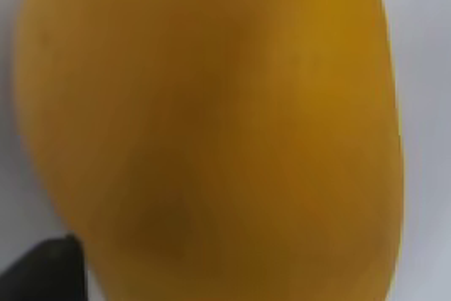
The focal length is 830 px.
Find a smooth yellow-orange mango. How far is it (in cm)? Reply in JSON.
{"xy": [206, 90], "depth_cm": 12.3}
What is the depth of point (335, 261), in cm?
14.2
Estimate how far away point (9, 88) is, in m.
0.167
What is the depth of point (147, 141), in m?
0.125
